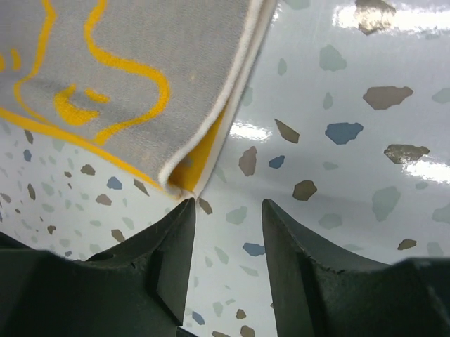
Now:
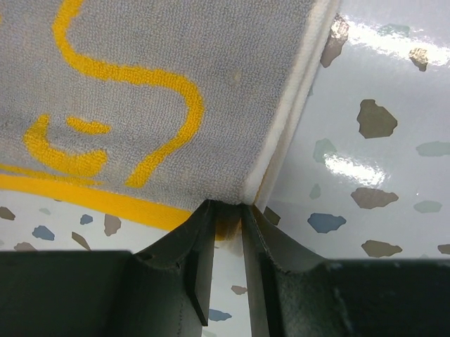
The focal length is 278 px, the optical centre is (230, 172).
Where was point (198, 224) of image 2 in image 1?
on the gripper
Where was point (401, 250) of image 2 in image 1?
[428, 151]
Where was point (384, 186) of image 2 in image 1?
[396, 81]
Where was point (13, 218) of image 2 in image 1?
[93, 173]
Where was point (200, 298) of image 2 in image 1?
on the gripper
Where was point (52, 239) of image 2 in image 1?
[120, 187]
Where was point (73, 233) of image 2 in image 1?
[135, 180]
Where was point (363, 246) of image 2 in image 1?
[385, 152]
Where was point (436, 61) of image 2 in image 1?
out of view
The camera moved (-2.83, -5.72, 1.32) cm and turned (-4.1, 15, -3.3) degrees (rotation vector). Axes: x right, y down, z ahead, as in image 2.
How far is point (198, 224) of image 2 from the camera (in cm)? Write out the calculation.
In image 1: it moves with the camera, so can't triangulate
Estimated depth ≈ 10.5 cm
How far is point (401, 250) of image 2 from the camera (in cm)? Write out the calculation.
In image 1: (428, 151)
Lens distortion: small
With the camera's turn undone = (428, 151) rotated by (4.1, -15, 3.3) degrees = (336, 143)
Parallax in y = 143 - 250 = -107 px
Pixels from centre = 143 - 172 = -29 px
Depth = (focal length · move down - pixels from centre · move ahead) / parallax = (278 · (-5.72) - (-29) · 1.32) / (-107) = (-1590.16 - (-38.28)) / (-107) = -1551.88 / (-107) = 14.5 cm
